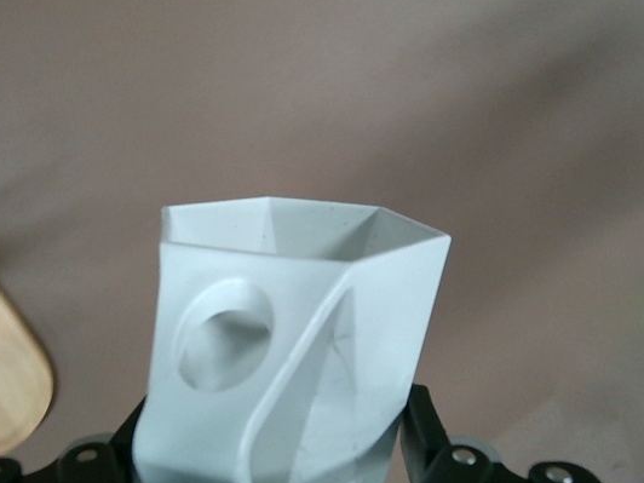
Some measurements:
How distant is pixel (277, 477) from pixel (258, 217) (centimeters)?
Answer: Close to 10 centimeters.
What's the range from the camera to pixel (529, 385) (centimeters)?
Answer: Estimated at 66 centimeters.
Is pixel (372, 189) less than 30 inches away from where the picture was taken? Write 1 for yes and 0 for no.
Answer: 1
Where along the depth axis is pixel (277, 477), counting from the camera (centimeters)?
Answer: 13 centimeters or so.
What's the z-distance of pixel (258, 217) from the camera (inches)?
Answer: 8 inches.
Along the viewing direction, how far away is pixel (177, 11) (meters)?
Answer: 0.46 meters or so.
